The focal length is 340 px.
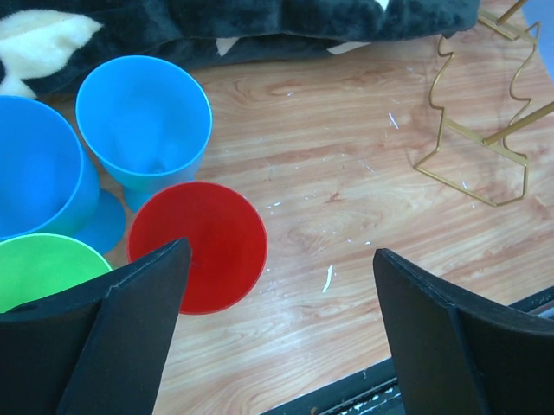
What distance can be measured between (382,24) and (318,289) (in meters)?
0.291

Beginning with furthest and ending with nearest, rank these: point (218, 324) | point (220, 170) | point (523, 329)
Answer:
point (220, 170), point (218, 324), point (523, 329)

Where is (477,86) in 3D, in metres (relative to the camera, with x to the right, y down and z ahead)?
(0.324, -0.207, 0.555)

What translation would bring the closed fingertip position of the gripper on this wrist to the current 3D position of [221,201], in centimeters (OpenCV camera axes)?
(-4.1, -2.5, 8.4)

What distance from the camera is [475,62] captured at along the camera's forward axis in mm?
567

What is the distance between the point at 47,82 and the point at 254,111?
0.226 metres

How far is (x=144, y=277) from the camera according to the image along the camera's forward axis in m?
0.102

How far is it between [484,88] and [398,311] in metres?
0.584

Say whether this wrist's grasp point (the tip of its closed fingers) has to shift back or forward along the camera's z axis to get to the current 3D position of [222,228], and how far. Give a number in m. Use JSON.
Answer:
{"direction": "forward", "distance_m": 0.112}

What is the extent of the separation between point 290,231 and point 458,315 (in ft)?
1.059

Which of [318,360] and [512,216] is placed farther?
[512,216]

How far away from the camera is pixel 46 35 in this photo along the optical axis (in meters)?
0.238

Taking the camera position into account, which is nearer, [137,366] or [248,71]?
[137,366]

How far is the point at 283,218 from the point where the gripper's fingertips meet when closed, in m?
0.252

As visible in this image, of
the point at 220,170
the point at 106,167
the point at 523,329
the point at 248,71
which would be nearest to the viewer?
the point at 523,329

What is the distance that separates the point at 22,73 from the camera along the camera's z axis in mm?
239

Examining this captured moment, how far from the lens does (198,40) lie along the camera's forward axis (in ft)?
1.060

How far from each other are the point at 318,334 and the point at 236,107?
11.30 inches

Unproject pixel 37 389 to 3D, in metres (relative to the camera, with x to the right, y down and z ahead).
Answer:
(-0.046, 0.034, 0.063)

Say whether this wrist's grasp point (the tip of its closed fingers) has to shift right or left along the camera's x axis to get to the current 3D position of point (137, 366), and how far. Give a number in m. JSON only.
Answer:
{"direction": "left", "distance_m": 0.042}

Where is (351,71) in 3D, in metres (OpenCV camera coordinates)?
(0.099, -0.201, 0.484)

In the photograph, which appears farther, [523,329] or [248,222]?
[248,222]

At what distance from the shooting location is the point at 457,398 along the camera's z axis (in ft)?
0.256

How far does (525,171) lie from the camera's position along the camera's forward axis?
1.619 ft

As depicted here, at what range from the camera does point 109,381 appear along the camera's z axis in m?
0.083

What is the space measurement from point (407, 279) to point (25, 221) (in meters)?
0.282

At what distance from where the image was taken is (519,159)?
18.78 inches
